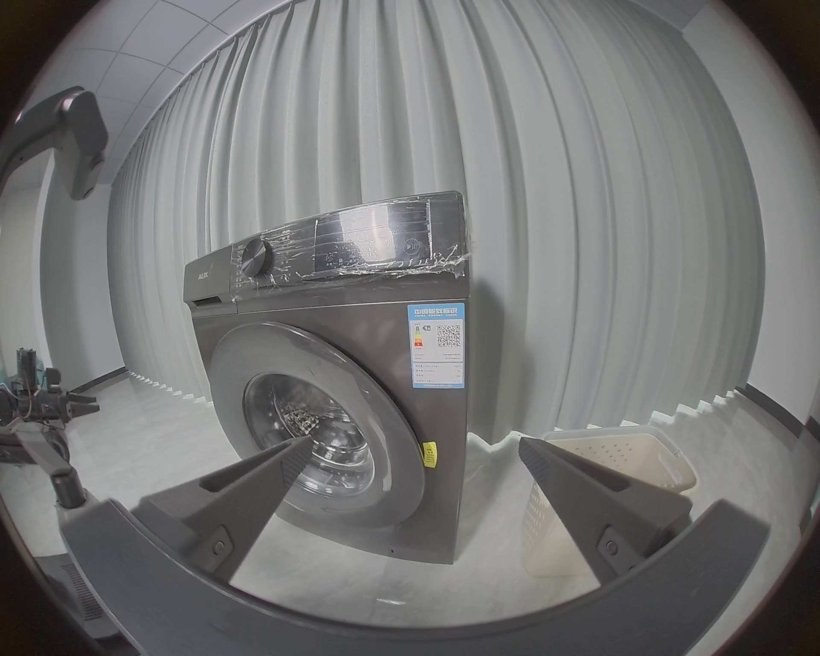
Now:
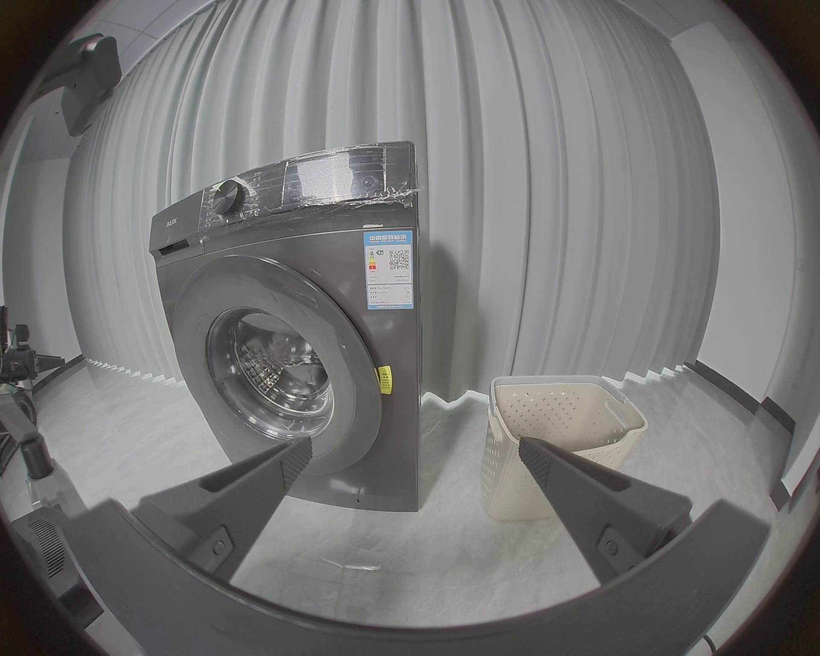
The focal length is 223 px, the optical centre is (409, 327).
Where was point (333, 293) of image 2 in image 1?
[374, 368]
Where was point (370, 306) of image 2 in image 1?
[416, 385]
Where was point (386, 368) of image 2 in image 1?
[431, 444]
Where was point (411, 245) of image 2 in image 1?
[463, 320]
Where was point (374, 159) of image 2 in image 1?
[416, 217]
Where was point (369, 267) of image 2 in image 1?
[415, 343]
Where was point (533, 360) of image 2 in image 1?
[583, 397]
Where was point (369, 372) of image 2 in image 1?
[412, 448]
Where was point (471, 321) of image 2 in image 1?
[518, 361]
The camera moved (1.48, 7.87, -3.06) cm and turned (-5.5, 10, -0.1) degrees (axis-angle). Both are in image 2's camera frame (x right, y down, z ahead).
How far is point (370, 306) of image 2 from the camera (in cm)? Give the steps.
In image 1: (416, 385)
Lens distortion: small
Corrected for the turn = (416, 385) rotated by (5.5, -10, 0.1) degrees = (377, 363)
Parallax in y = 363 - 306 = 57 px
Pixels from centre = 363 - 327 = 36 px
Depth = (focal length * move down - pixels from centre * move ahead) / parallax = (223 * 7.87 - 36 * (-3.06)) / 57 = (1755.01 - (-110.16)) / 57 = 1865.17 / 57 = 32.7 cm
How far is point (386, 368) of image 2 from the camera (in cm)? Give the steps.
In image 1: (431, 444)
Lens distortion: too large to triangulate
Depth by eye ≈ 35.9 cm
